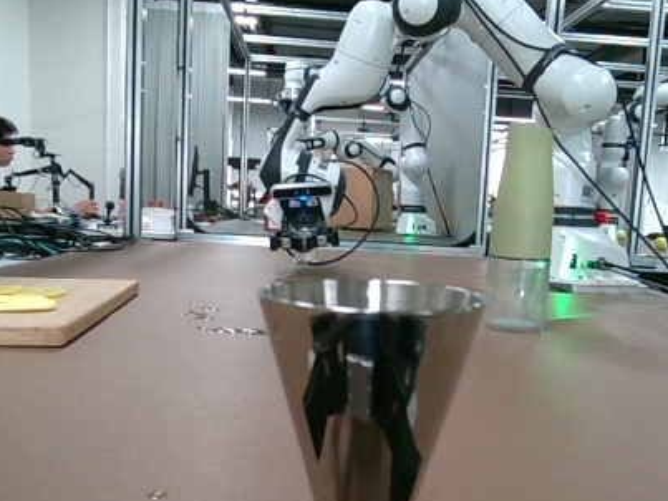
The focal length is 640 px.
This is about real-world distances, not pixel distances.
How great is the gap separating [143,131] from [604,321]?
4.732ft

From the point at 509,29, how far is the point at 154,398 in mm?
925

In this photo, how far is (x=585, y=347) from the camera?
0.653m

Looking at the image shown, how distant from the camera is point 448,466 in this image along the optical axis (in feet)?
1.075

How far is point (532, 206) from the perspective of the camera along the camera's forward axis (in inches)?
28.27

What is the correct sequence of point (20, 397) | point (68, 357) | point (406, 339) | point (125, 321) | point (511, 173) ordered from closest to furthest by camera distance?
point (406, 339) → point (20, 397) → point (68, 357) → point (125, 321) → point (511, 173)

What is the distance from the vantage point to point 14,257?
1282mm

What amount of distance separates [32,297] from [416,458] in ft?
2.027

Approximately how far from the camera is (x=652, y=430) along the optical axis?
1.301 feet

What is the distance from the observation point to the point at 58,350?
53.4 centimetres

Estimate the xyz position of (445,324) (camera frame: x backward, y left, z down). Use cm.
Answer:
(-11.9, -2.1, 1.4)

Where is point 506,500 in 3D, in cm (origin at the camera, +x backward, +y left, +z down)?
(-28.9, -8.0, 11.6)

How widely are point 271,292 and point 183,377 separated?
35.9cm

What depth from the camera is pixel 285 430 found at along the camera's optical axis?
37.1 centimetres

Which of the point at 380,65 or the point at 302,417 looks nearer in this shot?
the point at 302,417

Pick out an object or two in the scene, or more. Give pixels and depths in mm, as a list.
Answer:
- jigger (370, 385): 118 mm

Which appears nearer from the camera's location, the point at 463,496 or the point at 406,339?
the point at 406,339

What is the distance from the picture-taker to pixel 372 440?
0.121 m
